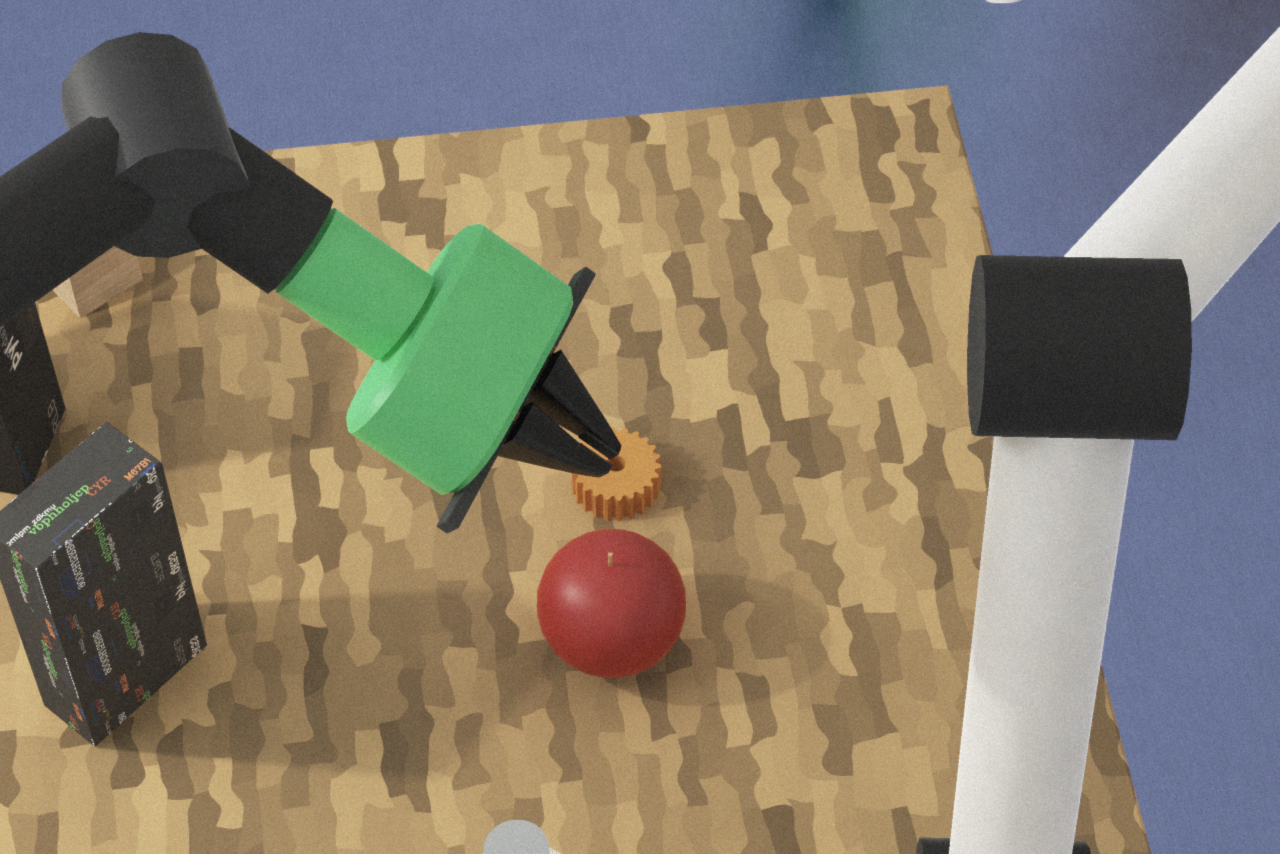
**Question:** How far is the box at column 99, row 583 away from the gear at column 623, row 480? [feet]
**Answer:** 1.0 feet

**Question:** If you measured from the camera, would the box at column 99, row 583 or the spot at column 1225, row 538 be closer?
**Answer:** The box at column 99, row 583

**Question:** Estimate depth: the gear at column 623, row 480. [feet]
**Answer:** 5.1 feet

**Question:** what is distance of the spot at column 587, row 276 to the camera
[feet]
**Answer:** 3.8 feet

**Question:** the spot at column 461, row 424 vs the spot at column 416, row 123, which is further away
**Answer:** The spot at column 416, row 123

**Question:** Report the depth value at the spot at column 624, row 481. [feet]
**Answer:** 5.1 feet

**Question:** does the spot at column 466, row 313 exceed 6 feet in distance from the camera
**Answer:** No

**Question:** Compute the depth of the spot at column 1060, row 575 in camera coordinates. [feet]
**Answer:** 3.7 feet

